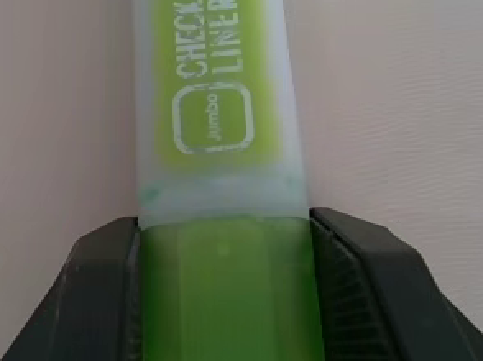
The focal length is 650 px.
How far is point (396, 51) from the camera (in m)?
0.11
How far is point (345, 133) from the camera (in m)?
0.11
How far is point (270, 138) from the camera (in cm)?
9.1
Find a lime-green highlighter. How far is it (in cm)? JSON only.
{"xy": [234, 345], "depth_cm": 8.2}
